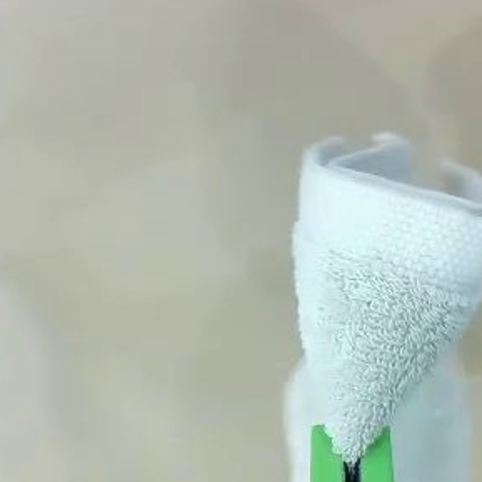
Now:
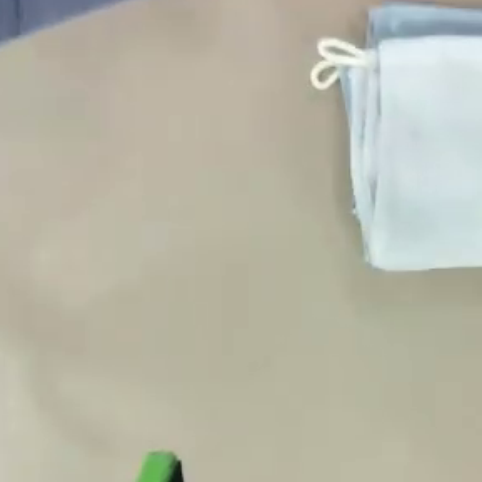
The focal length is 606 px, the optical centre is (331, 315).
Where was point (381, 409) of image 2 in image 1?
out of view
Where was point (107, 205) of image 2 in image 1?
[220, 165]
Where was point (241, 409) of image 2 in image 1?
hidden
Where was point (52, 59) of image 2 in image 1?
out of view
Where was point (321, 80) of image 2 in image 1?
out of view
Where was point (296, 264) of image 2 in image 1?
out of view
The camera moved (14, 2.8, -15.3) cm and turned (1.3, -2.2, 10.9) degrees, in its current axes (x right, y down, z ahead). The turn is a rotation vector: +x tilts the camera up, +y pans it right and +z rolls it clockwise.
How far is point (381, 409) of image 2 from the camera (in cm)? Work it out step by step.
In image 1: out of view, so can't triangulate
Estimated depth ≈ 53.8 cm
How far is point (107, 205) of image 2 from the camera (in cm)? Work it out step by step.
In image 1: (220, 165)
Lens distortion: too large to triangulate
Estimated depth ≈ 55.2 cm
